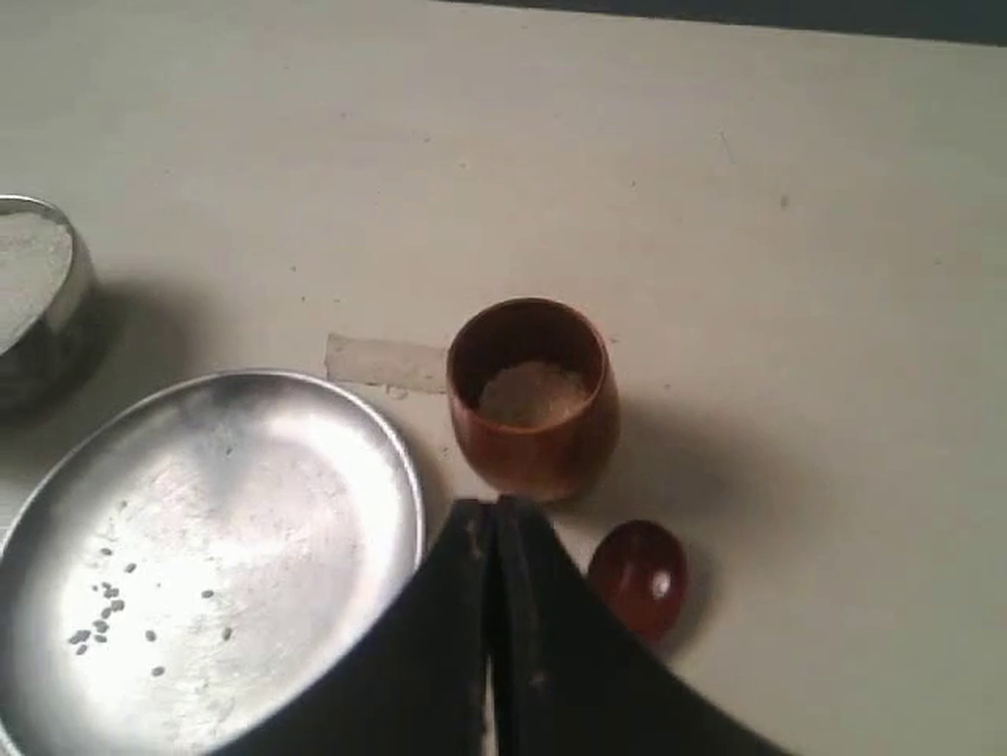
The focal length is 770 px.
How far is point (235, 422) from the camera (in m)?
0.402
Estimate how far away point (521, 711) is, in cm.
6.6
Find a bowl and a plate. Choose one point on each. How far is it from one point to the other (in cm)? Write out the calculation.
Bowl: pixel (546, 457), depth ≈ 30.9 cm
Plate: pixel (200, 559), depth ≈ 36.3 cm
Gap in the image plane ≈ 16.7 cm
Depth gap = 36.3 - 30.9 = 5.4 cm
Distance = √(gap in the image plane² + depth gap²) = √(16.7² + 5.4²) = 17.6 cm
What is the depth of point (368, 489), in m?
0.371
